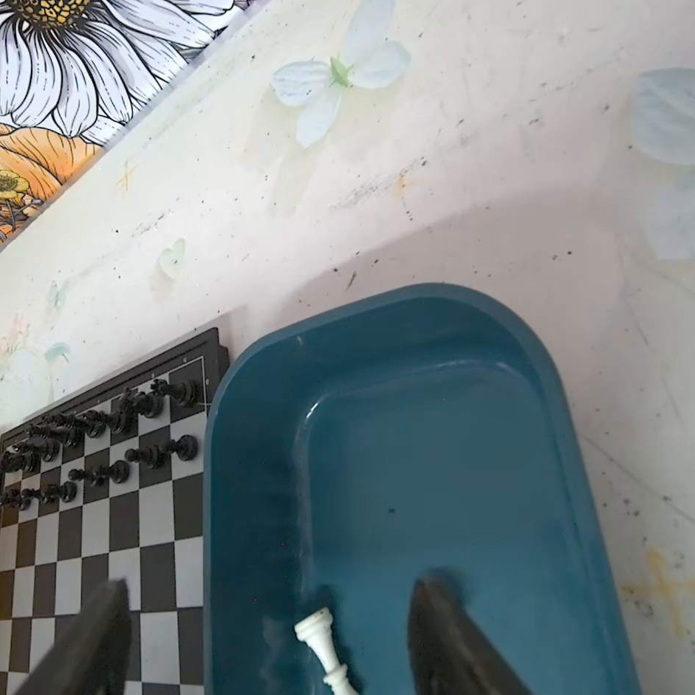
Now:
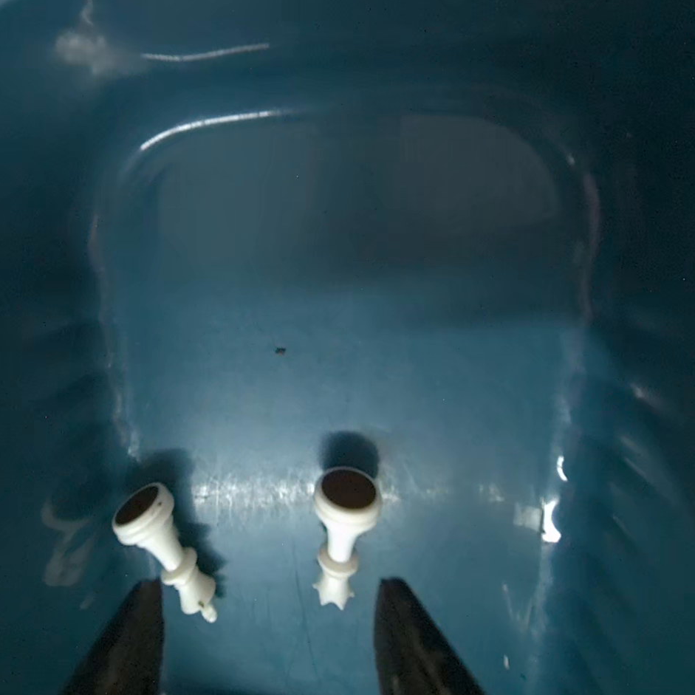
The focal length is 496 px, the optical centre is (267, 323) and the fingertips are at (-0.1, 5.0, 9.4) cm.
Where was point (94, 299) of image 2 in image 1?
[293, 481]
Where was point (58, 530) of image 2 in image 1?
[269, 645]
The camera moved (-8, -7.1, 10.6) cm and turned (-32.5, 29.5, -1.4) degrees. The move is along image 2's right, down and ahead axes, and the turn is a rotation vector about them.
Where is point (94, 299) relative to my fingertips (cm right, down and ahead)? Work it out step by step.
Same point in image 1: (293, 481)
Lens distortion: small, but non-square pixels can throw off triangulation
Estimated depth ≈ 14.9 cm
Right of the camera = (x − centre x) × depth / focal length = (94 − 267) × 14.9 / 496 = -5.2 cm
Down from the camera = (y − centre y) × depth / focal length = (299 − 323) × 14.9 / 496 = -0.7 cm
From the fingertips = (right, down, depth) − fingertips = (-5.2, -0.7, 14.9) − (-0.1, 5.0, 9.4) = (-5.1, -5.7, 5.5) cm
Would the fingertips close on that exact spot? no
